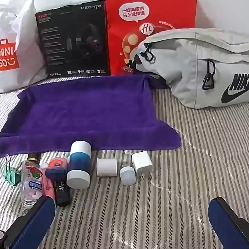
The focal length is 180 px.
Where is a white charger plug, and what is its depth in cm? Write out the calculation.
Location: (142, 162)
Edge pixels: (139, 152), (144, 174)
Size in pixels = √((144 − 139)² + (174 − 152)²) = 23 px
Physical size ≈ 3.6 cm
Distance = focal length × physical size ÷ size in pixels = 180 × 3.6 ÷ 23 = 28.2 cm
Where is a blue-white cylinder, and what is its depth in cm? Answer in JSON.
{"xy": [78, 165], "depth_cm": 26.6}
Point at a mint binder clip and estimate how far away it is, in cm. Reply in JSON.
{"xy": [9, 174], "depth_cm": 27.1}
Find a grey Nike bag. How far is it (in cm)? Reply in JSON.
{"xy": [212, 69], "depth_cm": 32.7}
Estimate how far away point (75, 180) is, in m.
0.255
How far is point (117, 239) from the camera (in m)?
0.220
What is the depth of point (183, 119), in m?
0.380
